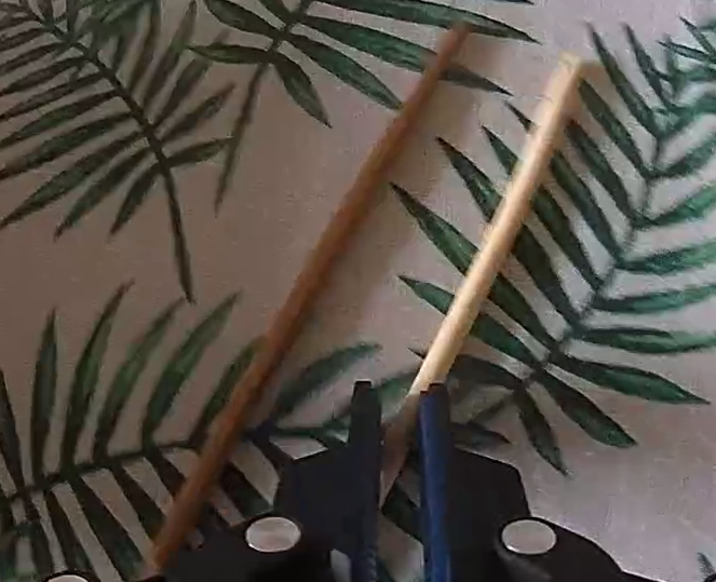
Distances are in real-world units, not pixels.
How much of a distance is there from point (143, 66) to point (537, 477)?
14.0 centimetres

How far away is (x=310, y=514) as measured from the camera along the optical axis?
90 millimetres

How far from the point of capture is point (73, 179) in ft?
0.52

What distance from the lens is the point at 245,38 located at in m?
0.16

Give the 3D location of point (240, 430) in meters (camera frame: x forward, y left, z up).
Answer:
(0.135, 0.025, -0.029)

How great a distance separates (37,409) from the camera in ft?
0.46

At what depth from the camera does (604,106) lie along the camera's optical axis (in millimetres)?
148

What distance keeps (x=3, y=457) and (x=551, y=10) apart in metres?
0.18

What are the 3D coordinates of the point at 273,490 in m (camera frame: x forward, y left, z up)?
(0.131, 0.017, -0.041)

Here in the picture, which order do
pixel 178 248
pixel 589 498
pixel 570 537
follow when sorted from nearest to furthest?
pixel 570 537
pixel 589 498
pixel 178 248

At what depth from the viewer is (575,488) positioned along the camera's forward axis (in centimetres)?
12.5

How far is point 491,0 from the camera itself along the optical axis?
16.0 cm

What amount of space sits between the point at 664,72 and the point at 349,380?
0.356 ft

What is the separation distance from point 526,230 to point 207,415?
0.08 meters

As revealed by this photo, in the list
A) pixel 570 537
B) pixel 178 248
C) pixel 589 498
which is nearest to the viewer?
pixel 570 537

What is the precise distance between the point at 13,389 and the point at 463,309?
10.6 centimetres

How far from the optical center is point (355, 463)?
10.0 cm

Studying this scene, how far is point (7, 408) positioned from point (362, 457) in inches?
3.68

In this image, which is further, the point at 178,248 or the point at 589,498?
the point at 178,248

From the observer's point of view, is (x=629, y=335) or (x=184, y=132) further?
(x=184, y=132)

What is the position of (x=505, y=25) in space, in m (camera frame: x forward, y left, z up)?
(0.157, -0.037, 0.067)

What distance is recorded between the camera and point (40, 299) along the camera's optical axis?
5.85 inches

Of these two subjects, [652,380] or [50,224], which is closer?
[652,380]
